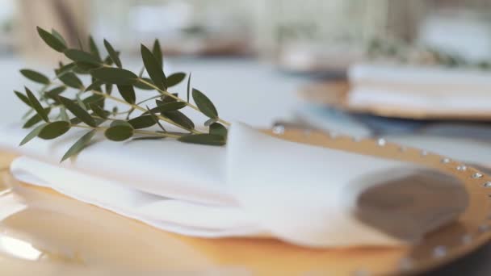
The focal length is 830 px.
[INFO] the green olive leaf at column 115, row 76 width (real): 1 cm
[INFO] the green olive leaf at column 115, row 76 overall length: 3 cm
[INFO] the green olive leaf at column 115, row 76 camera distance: 54 cm
